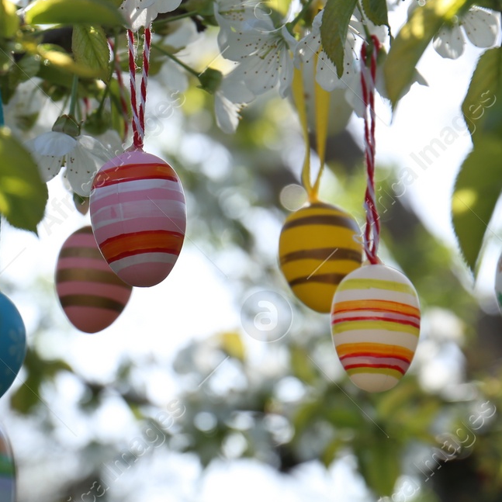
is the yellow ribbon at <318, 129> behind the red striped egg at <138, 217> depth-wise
yes
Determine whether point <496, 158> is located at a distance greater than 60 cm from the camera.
no
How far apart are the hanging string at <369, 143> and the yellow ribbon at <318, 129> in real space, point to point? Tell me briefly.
5.5 cm
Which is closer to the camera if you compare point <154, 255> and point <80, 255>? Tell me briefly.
That's point <154, 255>.
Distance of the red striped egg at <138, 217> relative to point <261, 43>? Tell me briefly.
9.1 cm
